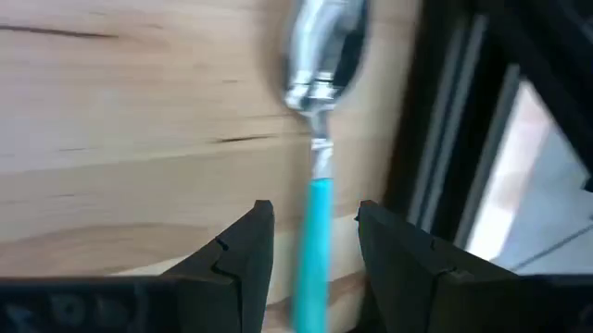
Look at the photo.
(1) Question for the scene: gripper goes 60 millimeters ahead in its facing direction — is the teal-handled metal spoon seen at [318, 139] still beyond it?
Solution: no
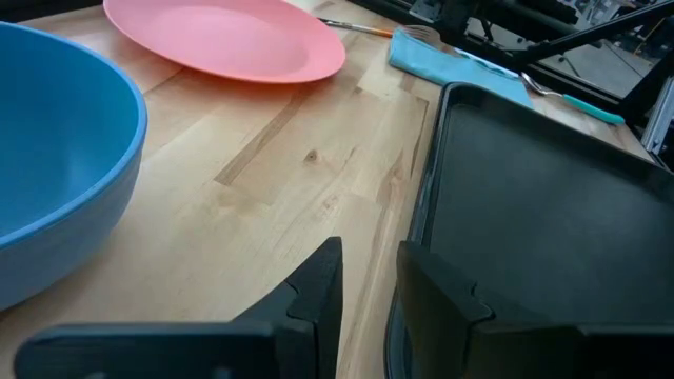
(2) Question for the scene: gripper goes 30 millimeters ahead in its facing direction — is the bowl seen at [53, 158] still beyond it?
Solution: yes
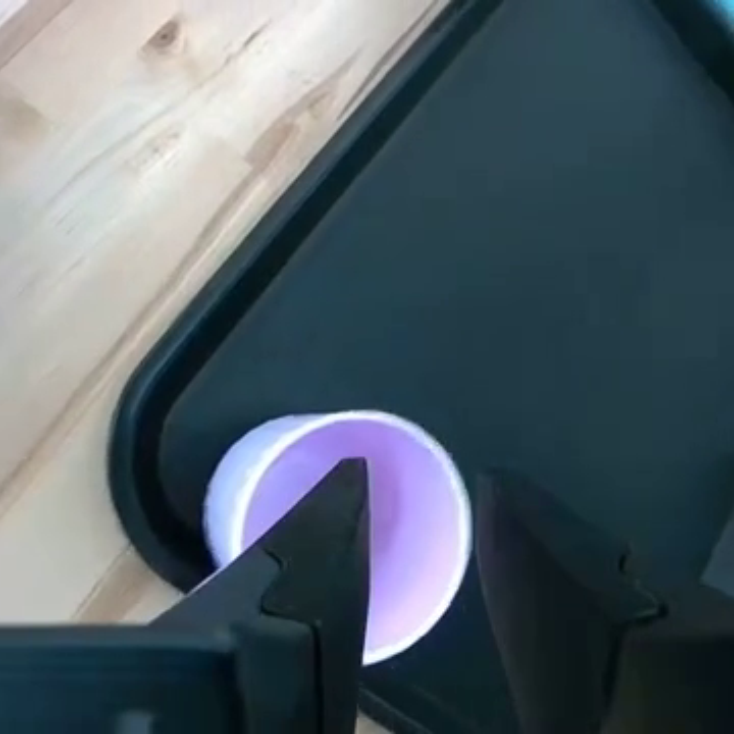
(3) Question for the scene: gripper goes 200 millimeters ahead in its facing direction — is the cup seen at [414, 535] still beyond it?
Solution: no
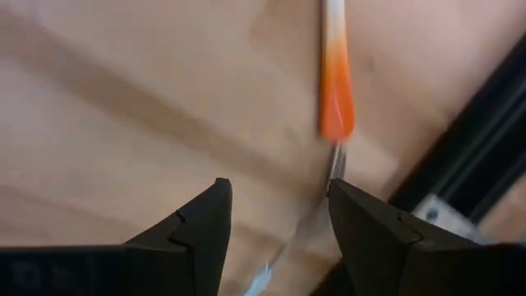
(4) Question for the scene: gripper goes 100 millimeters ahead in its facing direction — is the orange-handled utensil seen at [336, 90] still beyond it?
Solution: no
